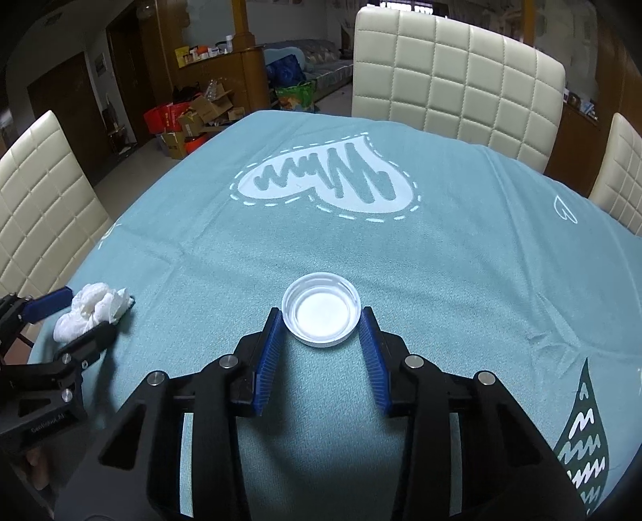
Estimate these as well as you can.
Q: Quick sanity check: pixel (167, 233) more than 9 cm out from the camera?
A: yes
Q: Quick sanity check: pixel (433, 262) more than 30 cm out from the camera?
A: no
Q: Quick sanity check: pixel (318, 334) more than 5 cm out from the camera?
A: yes
